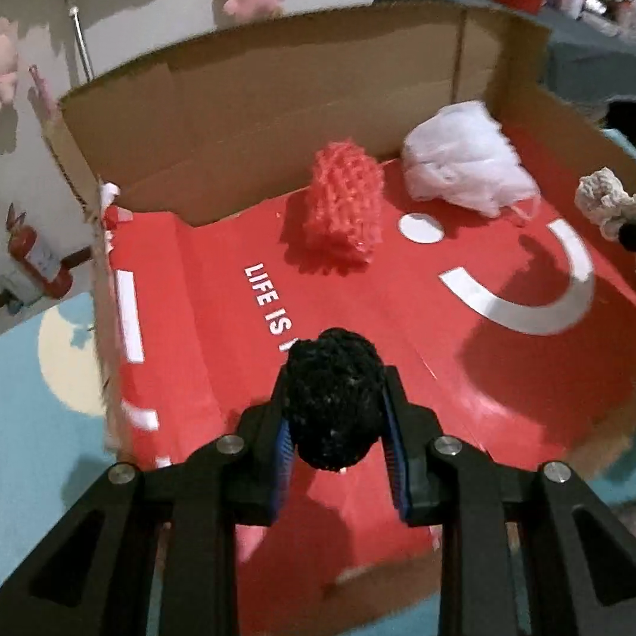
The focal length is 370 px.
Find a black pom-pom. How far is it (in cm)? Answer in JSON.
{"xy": [334, 397], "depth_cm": 9.6}
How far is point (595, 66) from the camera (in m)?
0.601
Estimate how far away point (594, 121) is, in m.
1.013
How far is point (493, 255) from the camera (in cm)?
23.7
